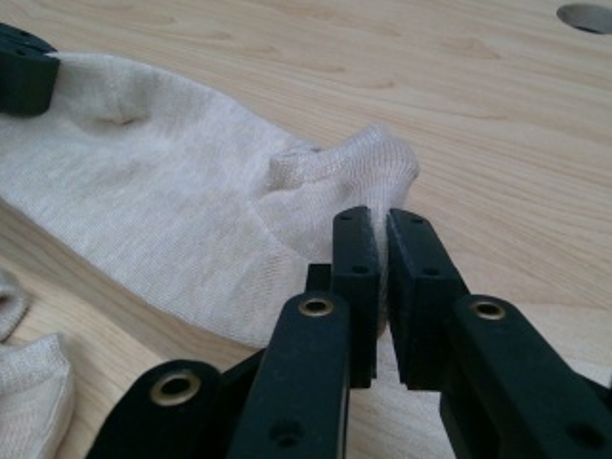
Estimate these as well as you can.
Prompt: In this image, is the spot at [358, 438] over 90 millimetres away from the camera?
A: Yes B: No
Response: A: Yes

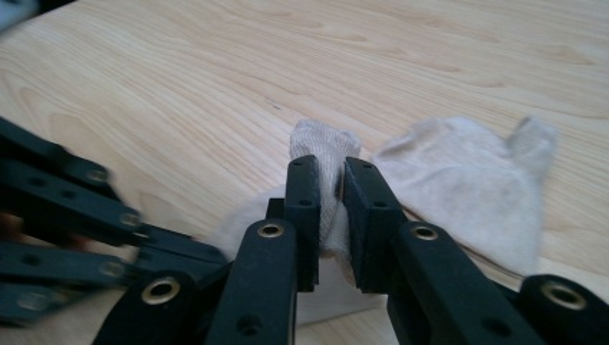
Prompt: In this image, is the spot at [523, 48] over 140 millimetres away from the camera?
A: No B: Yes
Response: B: Yes

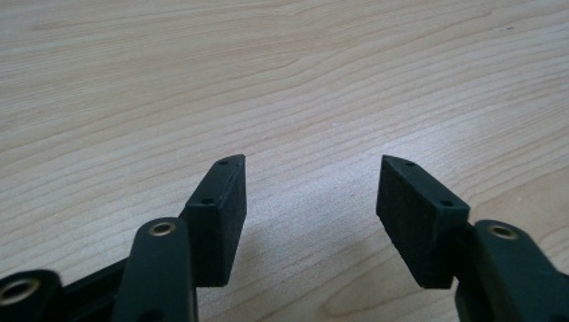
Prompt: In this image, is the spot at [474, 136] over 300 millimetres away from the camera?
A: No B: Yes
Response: A: No

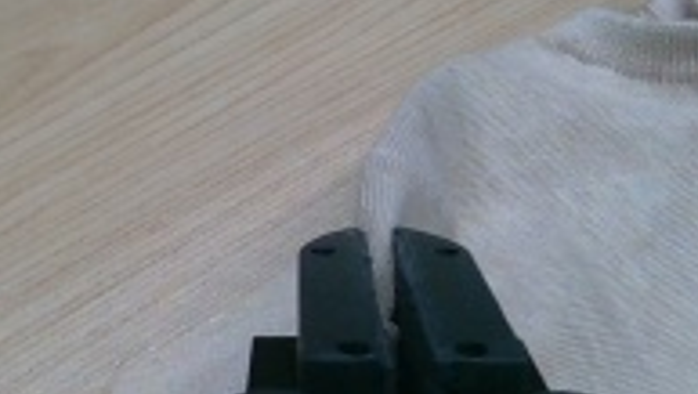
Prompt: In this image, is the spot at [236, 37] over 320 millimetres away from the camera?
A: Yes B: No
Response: B: No

